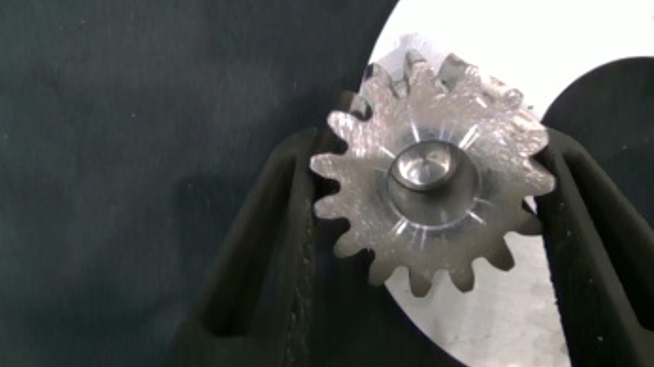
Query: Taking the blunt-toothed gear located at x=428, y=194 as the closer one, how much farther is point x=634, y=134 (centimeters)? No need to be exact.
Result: by 4 cm
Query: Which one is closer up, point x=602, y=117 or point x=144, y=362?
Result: The nearer one is point x=602, y=117.
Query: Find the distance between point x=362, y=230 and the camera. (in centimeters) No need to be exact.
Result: Somewhere near 11 cm.
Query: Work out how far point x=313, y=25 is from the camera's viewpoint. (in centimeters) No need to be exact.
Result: Maybe 15 cm.
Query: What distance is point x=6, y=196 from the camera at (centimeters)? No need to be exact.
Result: Its depth is about 17 cm.
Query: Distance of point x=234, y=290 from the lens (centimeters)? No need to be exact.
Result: About 9 cm from the camera.
